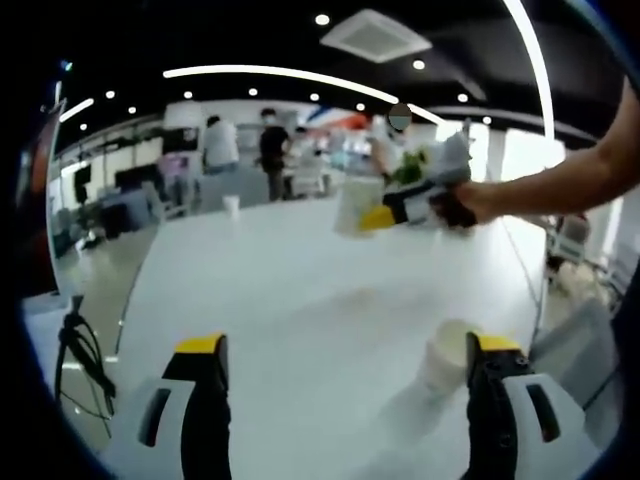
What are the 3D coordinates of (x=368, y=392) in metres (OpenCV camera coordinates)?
(0.035, 0.191, 0.231)

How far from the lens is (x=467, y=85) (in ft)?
8.58

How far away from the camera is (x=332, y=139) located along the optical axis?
500.2cm

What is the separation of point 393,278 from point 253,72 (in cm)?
520.0

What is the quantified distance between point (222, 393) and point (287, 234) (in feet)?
2.21

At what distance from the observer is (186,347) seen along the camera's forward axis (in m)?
0.08

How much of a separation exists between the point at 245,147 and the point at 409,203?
16.266 feet

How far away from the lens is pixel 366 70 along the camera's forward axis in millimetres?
3052

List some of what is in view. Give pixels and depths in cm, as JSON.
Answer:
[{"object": "cup", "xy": [355, 205], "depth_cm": 29.7}]

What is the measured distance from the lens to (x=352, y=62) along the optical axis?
2785mm

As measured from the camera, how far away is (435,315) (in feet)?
1.24

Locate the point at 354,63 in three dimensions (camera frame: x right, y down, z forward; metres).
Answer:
(0.225, -3.317, 2.810)

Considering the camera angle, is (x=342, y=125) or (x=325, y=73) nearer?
(x=325, y=73)

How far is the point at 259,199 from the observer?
1.26 m

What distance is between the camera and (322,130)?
15.922 ft

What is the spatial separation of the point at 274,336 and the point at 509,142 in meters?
5.78

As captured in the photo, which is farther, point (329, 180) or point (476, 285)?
point (329, 180)

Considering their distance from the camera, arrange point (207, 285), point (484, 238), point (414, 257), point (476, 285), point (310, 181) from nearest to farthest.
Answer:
point (207, 285)
point (476, 285)
point (414, 257)
point (484, 238)
point (310, 181)
